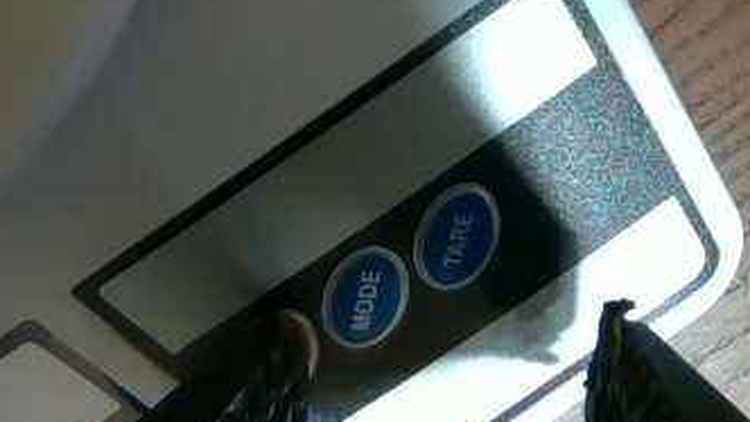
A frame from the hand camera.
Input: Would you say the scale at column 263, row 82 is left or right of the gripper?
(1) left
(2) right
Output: 1
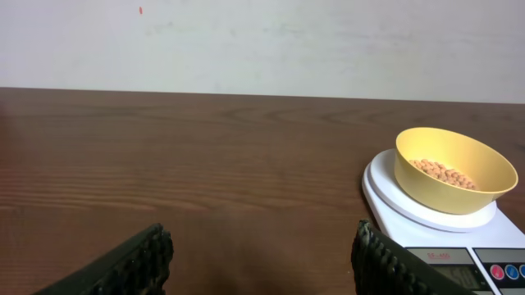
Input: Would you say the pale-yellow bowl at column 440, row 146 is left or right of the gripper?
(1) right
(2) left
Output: 1
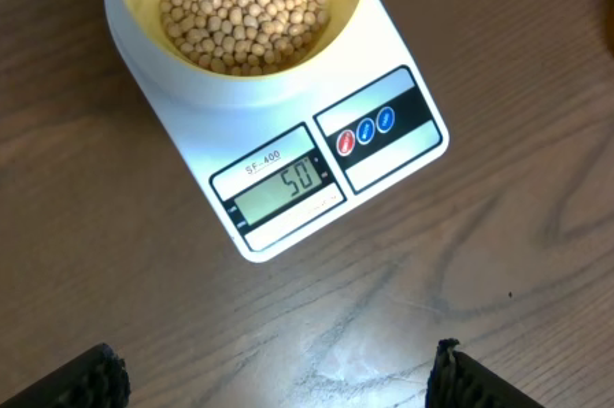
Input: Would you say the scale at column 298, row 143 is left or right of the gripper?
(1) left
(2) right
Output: 2
